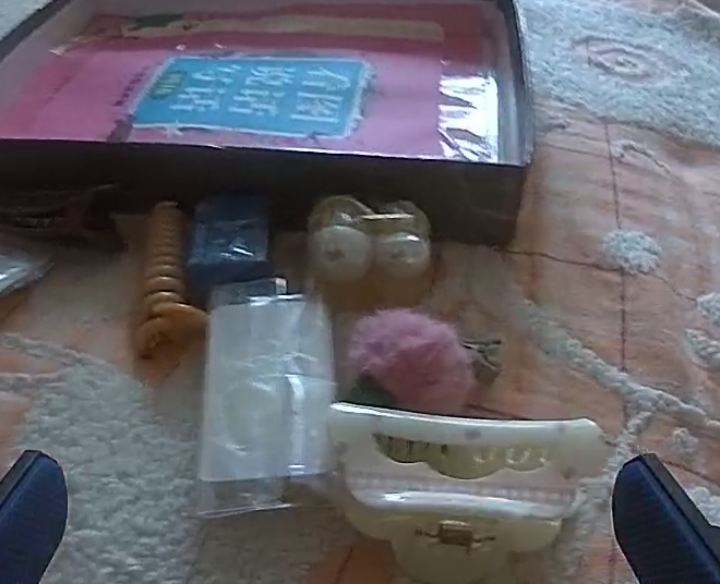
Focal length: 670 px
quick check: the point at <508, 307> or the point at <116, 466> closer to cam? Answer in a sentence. The closer one is the point at <116, 466>.
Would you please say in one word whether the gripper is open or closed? Open
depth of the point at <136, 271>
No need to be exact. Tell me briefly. About 10 inches from the camera.
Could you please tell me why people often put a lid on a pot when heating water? A lid keeps the heat in, so the water boils faster.
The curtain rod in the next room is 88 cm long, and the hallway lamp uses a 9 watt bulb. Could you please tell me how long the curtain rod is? The curtain rod is 88 cm long.
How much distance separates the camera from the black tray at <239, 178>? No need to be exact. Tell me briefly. Estimated at 10 inches.
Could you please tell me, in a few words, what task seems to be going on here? Picking up or sorting small items
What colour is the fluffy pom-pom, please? The fluffy pom-pom is pink.
